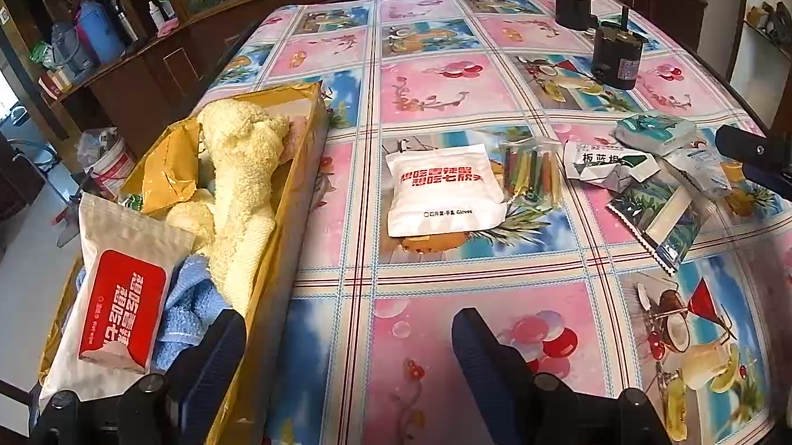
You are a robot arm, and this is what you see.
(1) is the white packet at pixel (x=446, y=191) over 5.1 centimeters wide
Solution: Yes.
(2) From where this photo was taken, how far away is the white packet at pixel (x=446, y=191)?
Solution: Approximately 21.6 centimeters.
